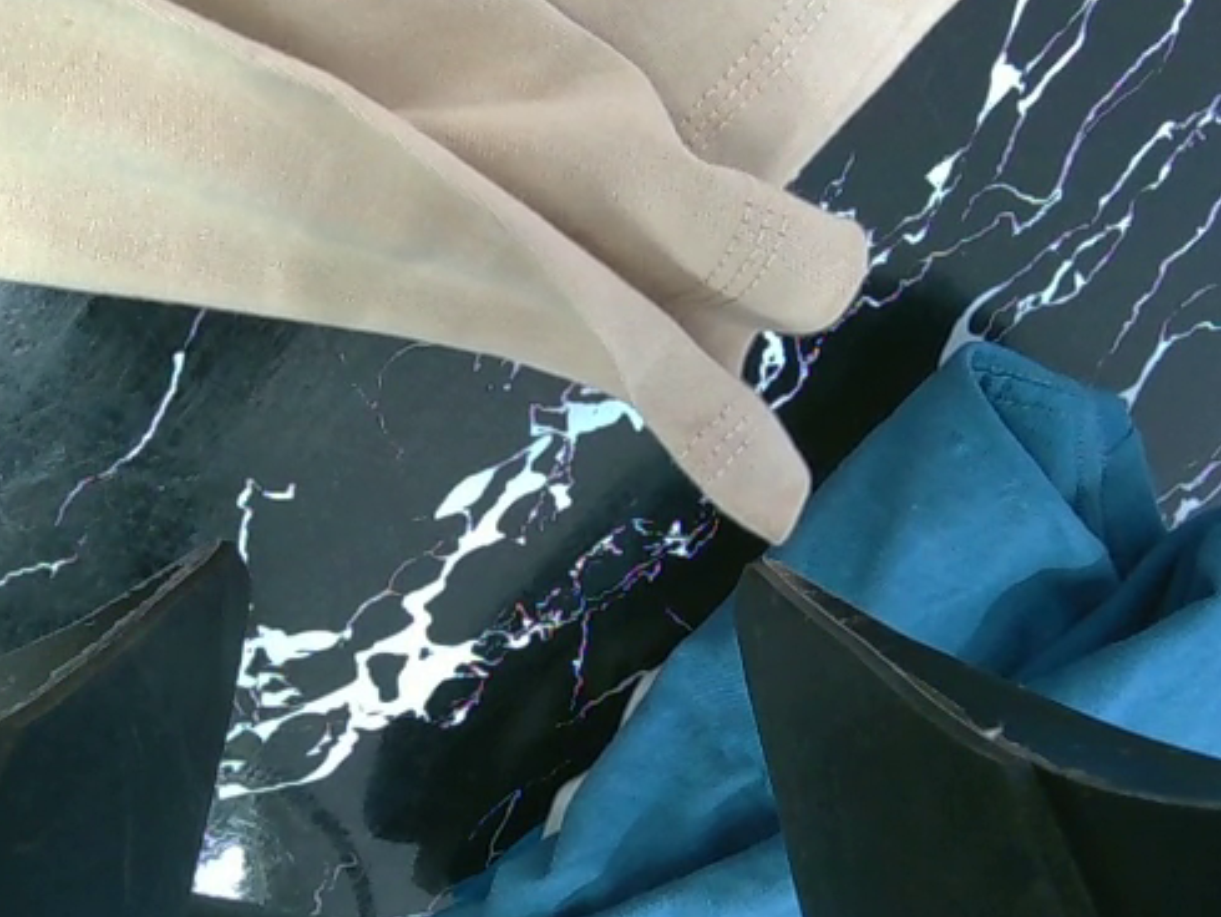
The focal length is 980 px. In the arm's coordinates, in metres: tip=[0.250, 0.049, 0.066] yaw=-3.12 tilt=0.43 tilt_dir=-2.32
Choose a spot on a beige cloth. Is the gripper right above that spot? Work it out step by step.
Beige cloth: pixel (193, 73)
Going straight down, the gripper lands at: (395, 399)
Offset right in the picture: about -0.030 m
Offset up in the picture: about 0.069 m
Picture right, in the arm's axes = (cos(yaw), sin(yaw)) = (cos(-3.12), sin(-3.12)) = (-1.000, -0.022)
Picture up, in the arm's axes = (-sin(yaw), cos(yaw)) = (0.022, -1.000)
Move = offset right * picture right + offset up * picture up = -0.030 * (-1.000, -0.022) + 0.069 * (0.022, -1.000) = (0.032, -0.068) m
Target = tip + move = (0.250, 0.049) + (0.032, -0.068) = (0.282, -0.019) m
Distance to move = sqrt(0.032^2 + (-0.068)^2) = 0.075 m
Lined up (within 0.02 m)? 0.075 >= 0.02, so no
